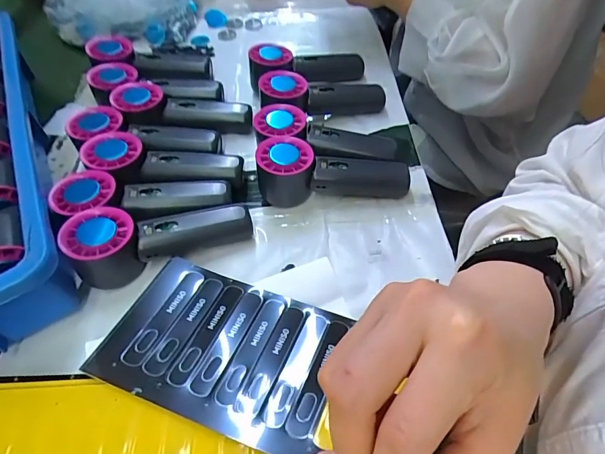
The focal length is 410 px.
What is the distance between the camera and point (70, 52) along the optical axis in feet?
2.301

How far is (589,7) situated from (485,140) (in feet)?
0.724

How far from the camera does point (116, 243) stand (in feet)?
1.170

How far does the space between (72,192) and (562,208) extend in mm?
407

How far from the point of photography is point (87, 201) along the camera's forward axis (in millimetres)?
386

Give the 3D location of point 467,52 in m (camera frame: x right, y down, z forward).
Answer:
(0.203, -0.214, 0.485)

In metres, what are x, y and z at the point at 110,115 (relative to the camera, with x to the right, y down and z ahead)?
(-0.213, -0.125, 0.474)

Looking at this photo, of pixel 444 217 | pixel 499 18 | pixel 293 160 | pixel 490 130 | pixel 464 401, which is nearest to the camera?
pixel 464 401

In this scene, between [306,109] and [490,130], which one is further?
[490,130]

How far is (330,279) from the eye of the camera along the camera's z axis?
368mm

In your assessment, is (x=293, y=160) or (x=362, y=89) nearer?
(x=293, y=160)

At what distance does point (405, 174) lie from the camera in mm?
415

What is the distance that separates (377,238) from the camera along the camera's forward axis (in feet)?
1.304

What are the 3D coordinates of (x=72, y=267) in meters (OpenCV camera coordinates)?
(-0.199, 0.036, 0.373)

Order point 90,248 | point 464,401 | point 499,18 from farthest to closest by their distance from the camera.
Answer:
point 499,18
point 90,248
point 464,401

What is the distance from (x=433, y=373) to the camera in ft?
0.428

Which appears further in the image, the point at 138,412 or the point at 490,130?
the point at 490,130

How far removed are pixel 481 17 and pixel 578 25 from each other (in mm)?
109

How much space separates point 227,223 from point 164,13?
0.459m

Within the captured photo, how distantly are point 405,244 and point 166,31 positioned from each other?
0.527 metres

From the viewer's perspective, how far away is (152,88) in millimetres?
500

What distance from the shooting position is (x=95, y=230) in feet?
1.190

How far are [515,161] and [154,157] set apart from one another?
0.547 metres
